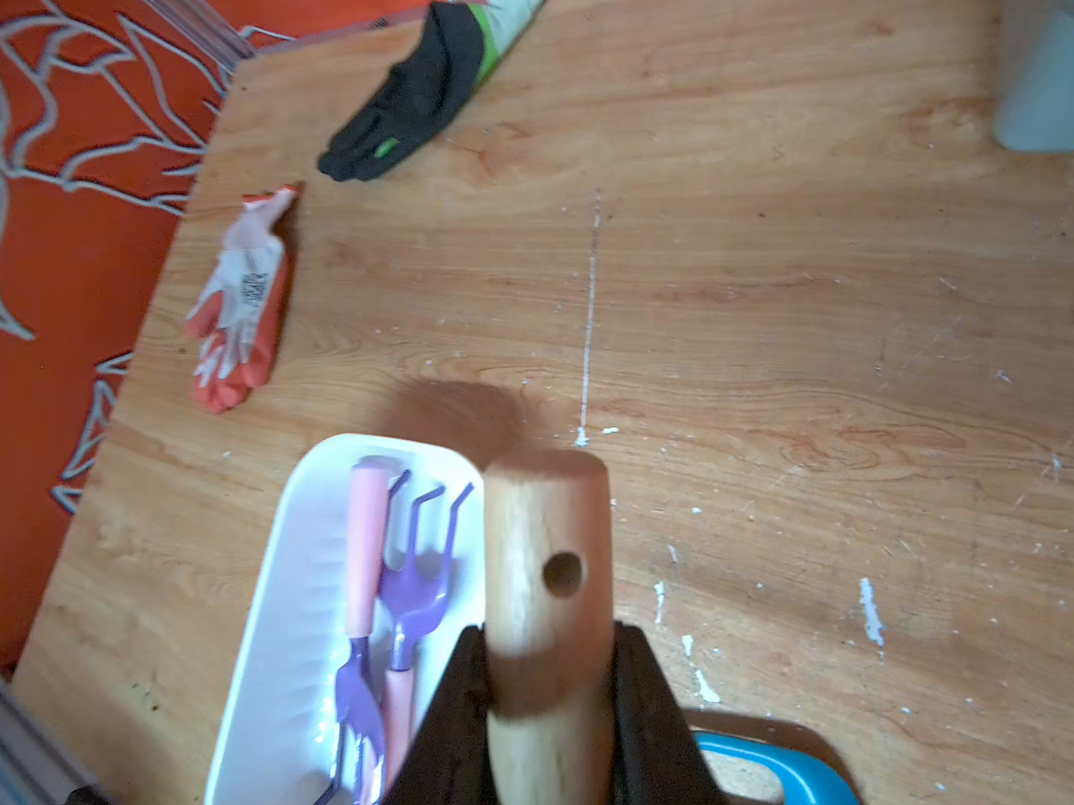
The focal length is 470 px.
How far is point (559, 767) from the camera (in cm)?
6.6
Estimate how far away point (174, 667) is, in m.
0.400
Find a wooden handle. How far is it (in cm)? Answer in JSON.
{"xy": [554, 778], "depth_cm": 6.5}
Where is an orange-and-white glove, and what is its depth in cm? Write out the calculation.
Location: (235, 313)
Edges: (216, 413), (257, 196)
Size in the image = √((257 - 216)² + (413 - 196)²) = 221 px
Real size ≈ 21.3 cm
Distance from the camera = focal length · real size / size in the image = 470 · 21.3 / 221 = 45.3 cm
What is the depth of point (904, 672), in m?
0.220
